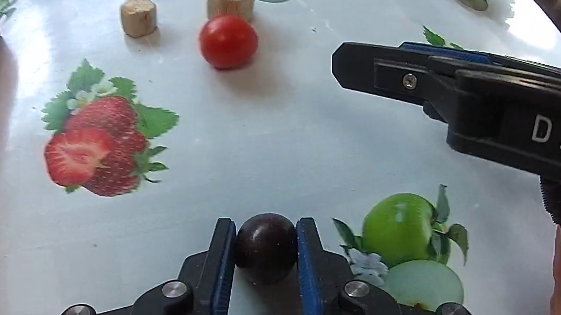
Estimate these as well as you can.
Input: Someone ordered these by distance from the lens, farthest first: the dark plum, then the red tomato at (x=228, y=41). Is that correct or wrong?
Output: wrong
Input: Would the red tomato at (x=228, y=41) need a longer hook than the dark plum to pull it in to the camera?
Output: yes
